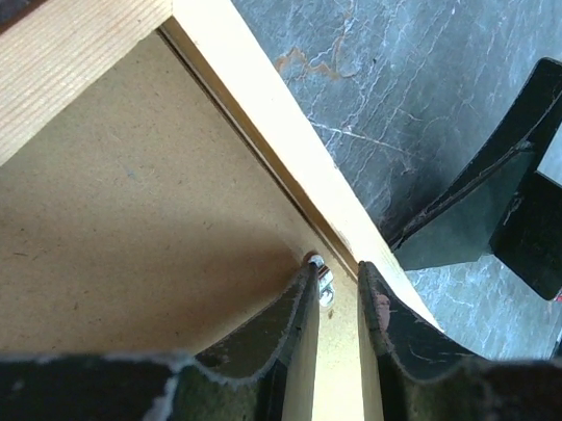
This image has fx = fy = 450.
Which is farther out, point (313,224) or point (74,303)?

Point (313,224).

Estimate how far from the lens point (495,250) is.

219 millimetres.

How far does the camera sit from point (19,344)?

101 millimetres.

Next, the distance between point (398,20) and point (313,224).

94 millimetres.

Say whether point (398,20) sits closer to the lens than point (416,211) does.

Yes.

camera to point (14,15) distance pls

100 millimetres.

